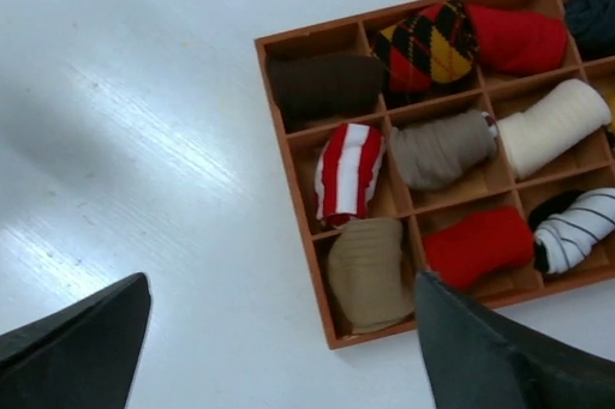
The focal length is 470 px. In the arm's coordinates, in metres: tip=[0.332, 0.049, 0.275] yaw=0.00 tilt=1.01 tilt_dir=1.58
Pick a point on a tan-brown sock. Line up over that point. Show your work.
Tan-brown sock: at (365, 275)
Spot straight below the gripper: (298, 288)
Offset right in the image ~ 0.052 m
Offset up in the image ~ 0.010 m
Image right, in the arm's axes = (cos(yaw), sin(yaw)) = (cos(0.00), sin(0.00)) = (1.000, 0.000)
Image up, in the arm's axes = (-sin(yaw), cos(yaw)) = (0.000, 1.000)
Move = offset right * image right + offset up * image up = 0.052 * (1.000, 0.000) + 0.010 * (0.000, 1.000) = (0.052, 0.010) m
Goal = tip + move = (0.332, 0.049) + (0.052, 0.010) = (0.384, 0.059) m
Distance to move = sqrt(0.052**2 + 0.010**2) = 0.053 m
Lined up already (within 0.02 m)? 0.053 >= 0.02, so no
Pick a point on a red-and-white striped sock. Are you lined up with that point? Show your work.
Red-and-white striped sock: at (347, 172)
Spot straight below the gripper: (298, 288)
Offset right in the image ~ 0.040 m
Offset up in the image ~ 0.091 m
Image right, in the arm's axes = (cos(yaw), sin(yaw)) = (cos(0.00), sin(0.00)) = (1.000, 0.000)
Image up, in the arm's axes = (-sin(yaw), cos(yaw)) = (0.000, 1.000)
Move = offset right * image right + offset up * image up = 0.040 * (1.000, 0.000) + 0.091 * (0.000, 1.000) = (0.040, 0.091) m
Goal = tip + move = (0.332, 0.049) + (0.040, 0.091) = (0.372, 0.140) m
Distance to move = sqrt(0.040**2 + 0.091**2) = 0.099 m
Lined up (within 0.02 m)? 0.099 >= 0.02, so no
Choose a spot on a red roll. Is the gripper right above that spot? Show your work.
Red roll: at (476, 248)
Spot straight below the gripper: (298, 288)
Offset right in the image ~ 0.141 m
Offset up in the image ~ 0.031 m
Image right, in the arm's axes = (cos(yaw), sin(yaw)) = (cos(0.00), sin(0.00)) = (1.000, 0.000)
Image up, in the arm's axes = (-sin(yaw), cos(yaw)) = (0.000, 1.000)
Move = offset right * image right + offset up * image up = 0.141 * (1.000, 0.000) + 0.031 * (0.000, 1.000) = (0.141, 0.031) m
Goal = tip + move = (0.332, 0.049) + (0.141, 0.031) = (0.473, 0.080) m
Distance to move = sqrt(0.141**2 + 0.031**2) = 0.144 m
Lined up (within 0.02 m)? 0.144 >= 0.02, so no
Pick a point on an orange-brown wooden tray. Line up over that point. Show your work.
Orange-brown wooden tray: at (296, 196)
Spot straight below the gripper: (298, 288)
Offset right in the image ~ -0.001 m
Offset up in the image ~ 0.073 m
Image right, in the arm's axes = (cos(yaw), sin(yaw)) = (cos(0.00), sin(0.00)) = (1.000, 0.000)
Image up, in the arm's axes = (-sin(yaw), cos(yaw)) = (0.000, 1.000)
Move = offset right * image right + offset up * image up = -0.001 * (1.000, 0.000) + 0.073 * (0.000, 1.000) = (-0.001, 0.073) m
Goal = tip + move = (0.332, 0.049) + (-0.001, 0.073) = (0.331, 0.122) m
Distance to move = sqrt((-0.001)**2 + 0.073**2) = 0.073 m
Lined up already (within 0.02 m)? 0.073 >= 0.02, so no
